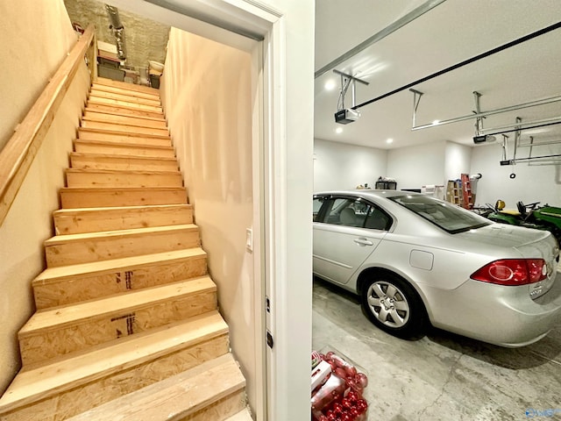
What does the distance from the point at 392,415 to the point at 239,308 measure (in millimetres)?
1116

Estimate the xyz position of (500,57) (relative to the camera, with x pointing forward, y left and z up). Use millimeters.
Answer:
(2561, -2559, 1783)

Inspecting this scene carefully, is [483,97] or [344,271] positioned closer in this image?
[344,271]

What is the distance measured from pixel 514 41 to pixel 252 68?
10.0 feet

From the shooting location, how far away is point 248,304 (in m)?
1.18

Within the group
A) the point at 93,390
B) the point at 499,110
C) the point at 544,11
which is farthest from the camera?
the point at 499,110

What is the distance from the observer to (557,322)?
6.98 feet

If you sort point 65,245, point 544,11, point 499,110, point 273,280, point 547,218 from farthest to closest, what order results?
point 547,218, point 499,110, point 544,11, point 65,245, point 273,280

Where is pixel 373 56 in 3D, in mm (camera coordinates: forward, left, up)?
(2580, -1096, 1807)

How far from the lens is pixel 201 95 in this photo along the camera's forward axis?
190cm

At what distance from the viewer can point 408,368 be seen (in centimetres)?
164

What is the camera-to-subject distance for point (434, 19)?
201 cm

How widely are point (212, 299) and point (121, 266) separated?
67 cm

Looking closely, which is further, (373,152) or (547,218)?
(373,152)

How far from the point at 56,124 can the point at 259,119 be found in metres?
2.21

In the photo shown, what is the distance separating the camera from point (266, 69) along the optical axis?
0.81m

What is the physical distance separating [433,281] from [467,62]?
2651mm

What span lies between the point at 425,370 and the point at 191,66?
3363mm

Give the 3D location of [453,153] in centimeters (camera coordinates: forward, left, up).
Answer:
(694, -547, 179)

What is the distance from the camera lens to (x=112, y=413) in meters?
1.06

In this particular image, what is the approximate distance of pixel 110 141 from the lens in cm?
271

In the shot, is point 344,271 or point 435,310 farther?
point 344,271

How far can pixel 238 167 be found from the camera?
122 cm
